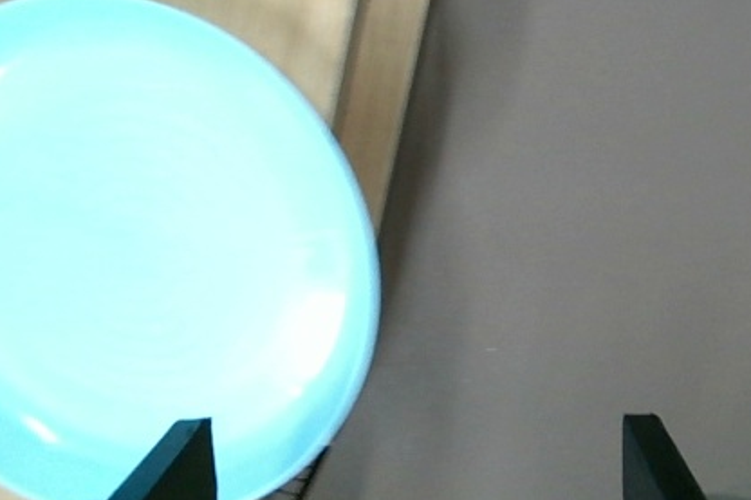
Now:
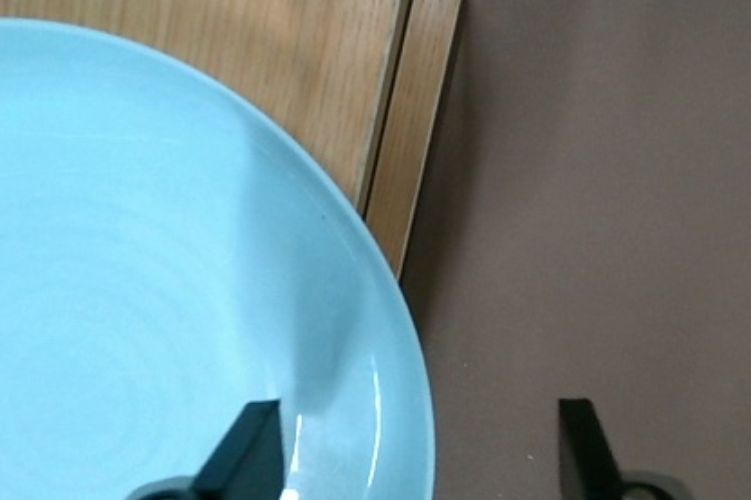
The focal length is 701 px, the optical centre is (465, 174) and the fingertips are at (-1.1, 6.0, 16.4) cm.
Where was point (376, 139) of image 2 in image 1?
[343, 79]
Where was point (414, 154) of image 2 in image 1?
[396, 96]
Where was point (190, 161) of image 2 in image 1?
[211, 91]
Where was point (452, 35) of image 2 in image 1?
out of view
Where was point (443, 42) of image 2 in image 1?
[419, 4]
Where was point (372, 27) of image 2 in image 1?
out of view
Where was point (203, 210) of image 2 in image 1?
[221, 126]
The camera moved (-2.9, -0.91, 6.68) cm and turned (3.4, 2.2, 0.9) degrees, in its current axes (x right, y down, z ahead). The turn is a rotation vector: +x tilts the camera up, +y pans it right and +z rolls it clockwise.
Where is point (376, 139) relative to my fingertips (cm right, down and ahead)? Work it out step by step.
Match in image 1: (343, 79)
Lens distortion: small
Corrected for the turn = (343, 79) rotated by (-3.4, -2.2, -0.9) degrees = (315, 123)
Disparity in x = 315 - 376 = -61 px
Pixels from centre = 315 - 465 = -150 px
Depth = (focal length * move right - pixels from centre * move ahead) / disparity = (701 * (-2.9) - (-150) * 6.68) / (-61) = (-2032.9 - (-1002)) / (-61) = -1030.9 / (-61) = 16.9 cm
Right of the camera = (x - centre x) * depth / focal length = (376 - 465) * 16.9 / 701 = -2.1 cm
Down from the camera = (y - centre y) * depth / focal length = (139 - 174) * 16.9 / 701 = -0.8 cm
From the fingertips = (right, down, depth) - fingertips = (-2.1, -0.8, 16.9) - (-1.1, 6.0, 16.4) = (-1.0, -6.8, 0.5) cm
Between the fingers? no
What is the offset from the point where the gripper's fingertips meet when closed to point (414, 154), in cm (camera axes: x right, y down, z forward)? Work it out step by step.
Match in image 1: (396, 96)
Lens distortion: small
Corrected for the turn = (396, 96) rotated by (-3.4, -2.2, -0.9) degrees = (368, 139)
Disparity in x = 368 - 414 = -46 px
Pixels from centre = 368 - 465 = -97 px
Depth = (focal length * move right - pixels from centre * move ahead) / disparity = (701 * (-2.9) - (-97) * 6.68) / (-46) = (-2032.9 - (-647.96)) / (-46) = -1384.94 / (-46) = 30.1 cm
Right of the camera = (x - centre x) * depth / focal length = (414 - 465) * 30.1 / 701 = -2.2 cm
Down from the camera = (y - centre y) * depth / focal length = (154 - 174) * 30.1 / 701 = -0.9 cm
From the fingertips = (right, down, depth) - fingertips = (-2.2, -0.9, 30.1) - (-1.1, 6.0, 16.4) = (-1.1, -6.9, 13.7) cm
Between the fingers? no
